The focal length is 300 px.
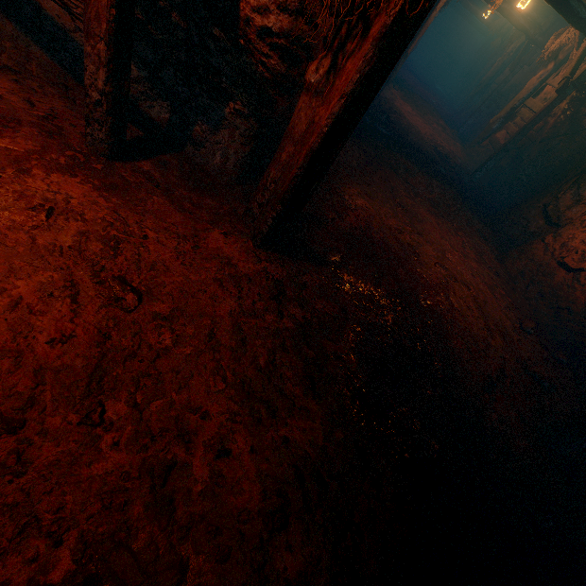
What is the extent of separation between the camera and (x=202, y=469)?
1703 millimetres

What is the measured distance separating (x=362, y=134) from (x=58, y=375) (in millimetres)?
6988

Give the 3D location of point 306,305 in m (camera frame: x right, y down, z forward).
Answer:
(0.13, 0.12, 2.88)

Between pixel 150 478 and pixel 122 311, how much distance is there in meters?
1.04

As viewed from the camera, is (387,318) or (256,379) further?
(387,318)

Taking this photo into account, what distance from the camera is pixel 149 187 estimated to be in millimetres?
2790

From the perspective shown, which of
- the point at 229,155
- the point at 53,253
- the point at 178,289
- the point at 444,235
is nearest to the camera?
the point at 53,253

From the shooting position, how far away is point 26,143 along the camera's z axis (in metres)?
2.21

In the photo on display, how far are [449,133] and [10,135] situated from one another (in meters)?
14.6

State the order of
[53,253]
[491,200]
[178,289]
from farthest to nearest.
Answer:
[491,200] → [178,289] → [53,253]

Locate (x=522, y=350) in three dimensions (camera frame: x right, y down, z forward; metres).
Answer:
(3.41, 0.85, 4.52)

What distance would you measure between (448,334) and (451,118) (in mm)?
16450

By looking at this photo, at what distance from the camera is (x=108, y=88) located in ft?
7.34

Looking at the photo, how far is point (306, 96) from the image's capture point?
2.14 metres

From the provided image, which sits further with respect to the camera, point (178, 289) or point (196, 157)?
point (196, 157)

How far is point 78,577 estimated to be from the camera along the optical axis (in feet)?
4.20

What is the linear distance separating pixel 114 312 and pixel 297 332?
1.40 m

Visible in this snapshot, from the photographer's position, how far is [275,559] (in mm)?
1496

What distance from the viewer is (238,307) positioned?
246 cm

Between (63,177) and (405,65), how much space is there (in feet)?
75.0

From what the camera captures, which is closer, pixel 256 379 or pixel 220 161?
pixel 256 379

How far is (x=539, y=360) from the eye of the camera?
457 centimetres

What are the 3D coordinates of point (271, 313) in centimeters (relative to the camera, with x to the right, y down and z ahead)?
(-19, 18, 261)
